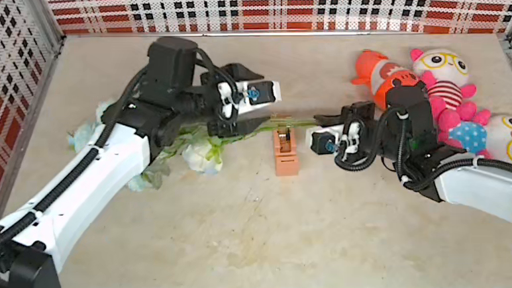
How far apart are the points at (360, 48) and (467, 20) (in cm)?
28.6
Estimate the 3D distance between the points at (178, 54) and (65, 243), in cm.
26.7
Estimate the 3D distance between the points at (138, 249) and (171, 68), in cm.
44.2
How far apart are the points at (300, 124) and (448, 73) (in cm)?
40.3
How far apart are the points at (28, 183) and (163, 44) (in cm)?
54.6
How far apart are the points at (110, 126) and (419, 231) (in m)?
0.625
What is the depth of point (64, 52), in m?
1.234
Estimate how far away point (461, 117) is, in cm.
99.9
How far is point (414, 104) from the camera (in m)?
0.708
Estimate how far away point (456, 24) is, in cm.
126.2
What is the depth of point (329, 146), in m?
0.753
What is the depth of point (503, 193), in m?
0.559
